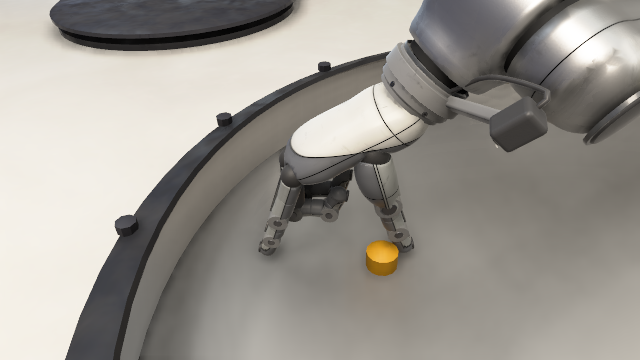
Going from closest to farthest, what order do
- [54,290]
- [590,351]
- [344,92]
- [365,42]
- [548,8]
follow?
[548,8]
[590,351]
[54,290]
[344,92]
[365,42]

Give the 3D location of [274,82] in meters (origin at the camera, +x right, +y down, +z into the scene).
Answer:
(-0.076, -0.164, 0.770)

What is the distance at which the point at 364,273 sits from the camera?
15.70 inches

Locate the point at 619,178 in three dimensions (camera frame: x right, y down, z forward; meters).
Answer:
(0.326, -0.002, 0.498)

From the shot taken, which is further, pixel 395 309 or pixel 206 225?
pixel 206 225

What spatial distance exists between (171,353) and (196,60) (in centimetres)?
64.5

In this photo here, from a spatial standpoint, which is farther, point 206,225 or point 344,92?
point 344,92

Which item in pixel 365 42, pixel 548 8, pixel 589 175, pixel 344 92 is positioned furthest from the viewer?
pixel 365 42

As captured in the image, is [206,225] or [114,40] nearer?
[206,225]

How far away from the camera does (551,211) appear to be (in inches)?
18.02

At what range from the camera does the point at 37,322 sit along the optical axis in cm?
38.6

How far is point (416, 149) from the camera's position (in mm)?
559

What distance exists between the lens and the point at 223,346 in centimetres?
34.4

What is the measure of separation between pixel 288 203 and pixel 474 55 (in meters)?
0.171

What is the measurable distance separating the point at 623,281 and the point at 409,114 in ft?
0.793

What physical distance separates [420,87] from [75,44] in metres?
0.905

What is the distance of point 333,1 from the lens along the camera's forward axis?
3.825ft

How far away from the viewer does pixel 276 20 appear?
1.025 metres

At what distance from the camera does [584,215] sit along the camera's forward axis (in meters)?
0.451

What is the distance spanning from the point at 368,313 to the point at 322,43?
0.671 m

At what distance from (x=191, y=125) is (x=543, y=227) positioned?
18.53 inches

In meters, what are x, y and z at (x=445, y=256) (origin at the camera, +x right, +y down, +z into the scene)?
(0.113, 0.069, 0.412)

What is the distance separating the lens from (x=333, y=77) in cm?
57.4
